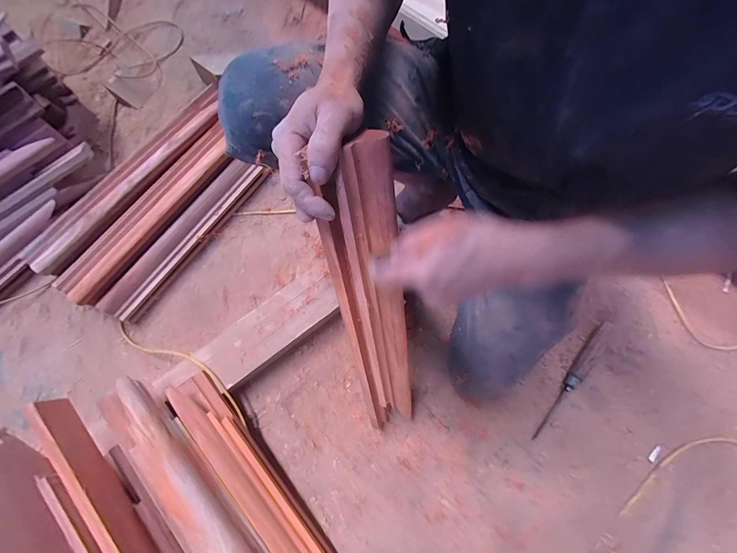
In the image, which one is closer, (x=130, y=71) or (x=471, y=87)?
(x=471, y=87)

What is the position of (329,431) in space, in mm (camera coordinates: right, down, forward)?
(-78, 308, 645)

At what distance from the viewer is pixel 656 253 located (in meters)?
0.268

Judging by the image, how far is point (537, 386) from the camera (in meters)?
0.664

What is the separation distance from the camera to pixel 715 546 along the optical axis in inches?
23.24

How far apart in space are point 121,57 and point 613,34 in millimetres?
1157

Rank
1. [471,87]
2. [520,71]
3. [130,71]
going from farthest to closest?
1. [130,71]
2. [471,87]
3. [520,71]

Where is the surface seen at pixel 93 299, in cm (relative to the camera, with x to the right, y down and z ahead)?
(-54.5, 4.6, 63.9)

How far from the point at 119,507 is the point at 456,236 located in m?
0.598

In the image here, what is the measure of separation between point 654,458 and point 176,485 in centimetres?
84.5

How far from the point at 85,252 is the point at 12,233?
0.633 feet

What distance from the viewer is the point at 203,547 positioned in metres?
0.474

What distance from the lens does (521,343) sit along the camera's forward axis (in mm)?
509

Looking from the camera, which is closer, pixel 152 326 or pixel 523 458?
pixel 523 458

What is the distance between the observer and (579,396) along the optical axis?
25.99 inches

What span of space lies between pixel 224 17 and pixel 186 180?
2.067 feet

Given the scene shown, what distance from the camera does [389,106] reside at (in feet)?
1.307

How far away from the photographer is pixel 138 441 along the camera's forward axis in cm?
49.2

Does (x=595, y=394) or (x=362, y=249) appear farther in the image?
(x=595, y=394)

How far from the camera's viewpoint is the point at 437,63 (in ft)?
1.392

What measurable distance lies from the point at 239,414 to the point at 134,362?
0.294 m

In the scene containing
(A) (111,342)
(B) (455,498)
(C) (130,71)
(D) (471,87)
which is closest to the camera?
(D) (471,87)

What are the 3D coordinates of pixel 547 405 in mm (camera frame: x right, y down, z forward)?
(359, 260, 649)
